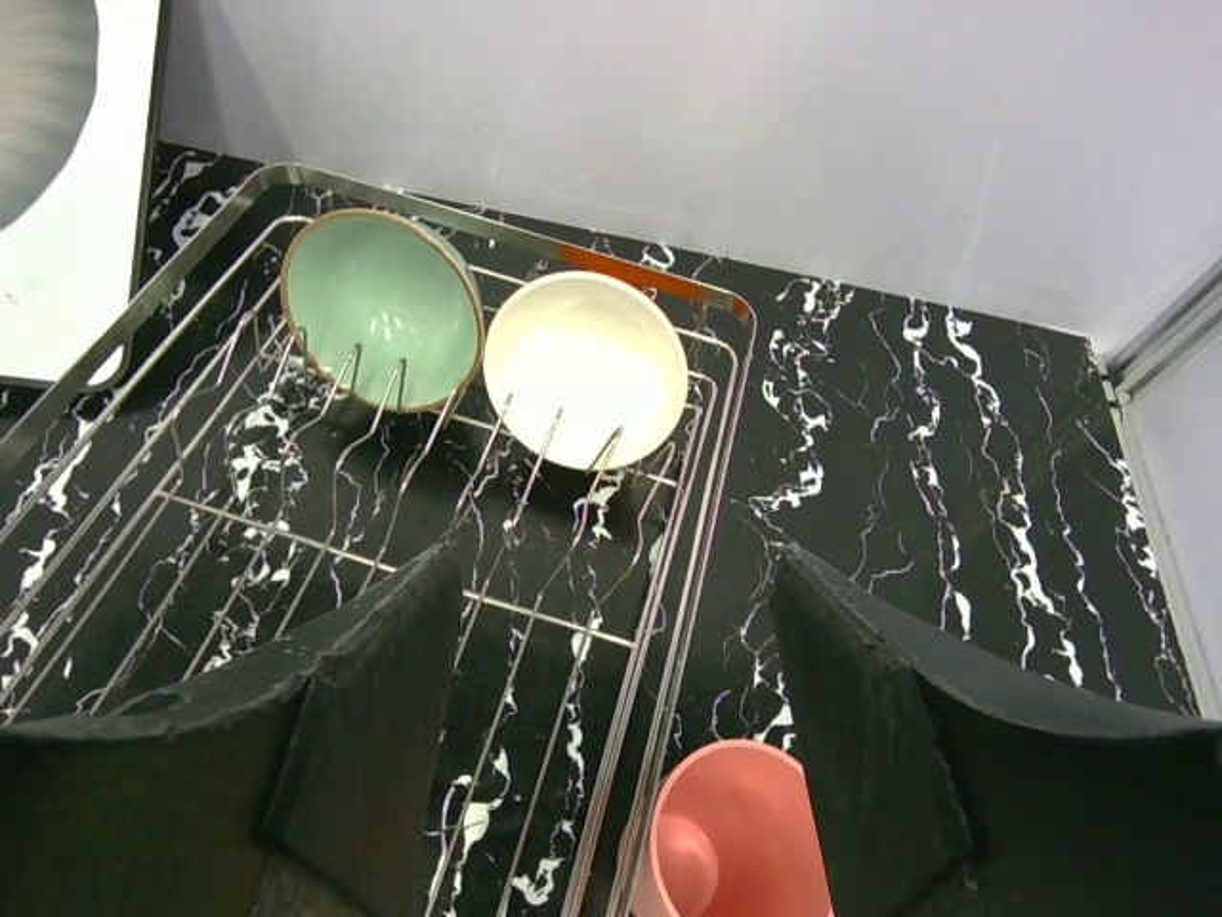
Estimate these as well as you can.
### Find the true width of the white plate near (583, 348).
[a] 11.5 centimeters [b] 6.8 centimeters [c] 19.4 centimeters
[a]

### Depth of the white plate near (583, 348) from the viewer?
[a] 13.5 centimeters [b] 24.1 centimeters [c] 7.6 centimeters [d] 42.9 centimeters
[d]

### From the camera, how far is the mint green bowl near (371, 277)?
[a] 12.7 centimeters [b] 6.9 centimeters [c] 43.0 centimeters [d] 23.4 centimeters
[c]

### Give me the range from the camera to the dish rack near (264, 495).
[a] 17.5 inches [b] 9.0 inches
[a]

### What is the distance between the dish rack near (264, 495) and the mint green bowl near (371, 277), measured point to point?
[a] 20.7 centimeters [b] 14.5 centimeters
[b]

